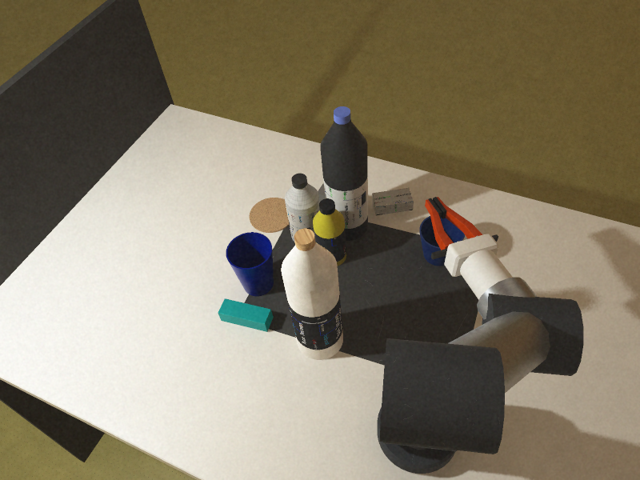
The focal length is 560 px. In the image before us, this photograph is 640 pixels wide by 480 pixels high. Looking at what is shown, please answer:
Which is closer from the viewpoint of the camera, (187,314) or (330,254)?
(330,254)

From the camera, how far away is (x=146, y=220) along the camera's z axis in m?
1.28

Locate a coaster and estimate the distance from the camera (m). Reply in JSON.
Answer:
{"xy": [270, 215], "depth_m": 1.256}

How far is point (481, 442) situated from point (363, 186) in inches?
25.32

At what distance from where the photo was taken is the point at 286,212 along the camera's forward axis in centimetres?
125.8

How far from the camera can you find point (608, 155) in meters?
2.28

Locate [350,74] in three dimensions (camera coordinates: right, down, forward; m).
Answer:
(0.150, -0.805, 2.737)

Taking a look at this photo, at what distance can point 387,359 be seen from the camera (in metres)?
0.54

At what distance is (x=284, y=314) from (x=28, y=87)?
679mm

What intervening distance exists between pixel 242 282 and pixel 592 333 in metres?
0.66

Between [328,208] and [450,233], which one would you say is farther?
[450,233]

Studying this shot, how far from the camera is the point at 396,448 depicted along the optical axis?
892mm

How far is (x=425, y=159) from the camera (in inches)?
92.16

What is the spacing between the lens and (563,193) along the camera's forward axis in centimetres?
217.3

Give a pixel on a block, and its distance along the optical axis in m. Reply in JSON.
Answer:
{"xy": [246, 314], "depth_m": 1.069}

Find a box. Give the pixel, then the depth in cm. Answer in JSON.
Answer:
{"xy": [392, 201], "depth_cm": 122.3}

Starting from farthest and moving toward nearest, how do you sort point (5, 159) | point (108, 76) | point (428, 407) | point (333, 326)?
point (108, 76) → point (5, 159) → point (333, 326) → point (428, 407)

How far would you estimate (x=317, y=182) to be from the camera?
1.32 meters

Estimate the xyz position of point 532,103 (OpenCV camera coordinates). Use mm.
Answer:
(948, -609, 2508)

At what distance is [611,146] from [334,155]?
1.76m

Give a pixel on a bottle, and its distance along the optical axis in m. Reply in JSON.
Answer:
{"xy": [301, 204], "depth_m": 1.103}
